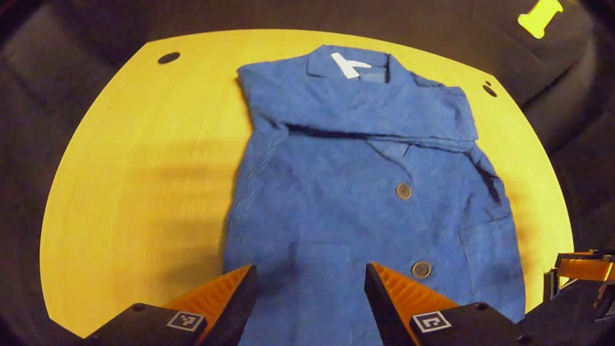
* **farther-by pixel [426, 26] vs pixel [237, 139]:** 13.2 centimeters
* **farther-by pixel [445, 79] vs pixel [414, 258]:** 25.1 centimeters
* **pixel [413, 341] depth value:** 5.5 centimeters
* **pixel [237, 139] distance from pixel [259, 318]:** 24.7 centimeters
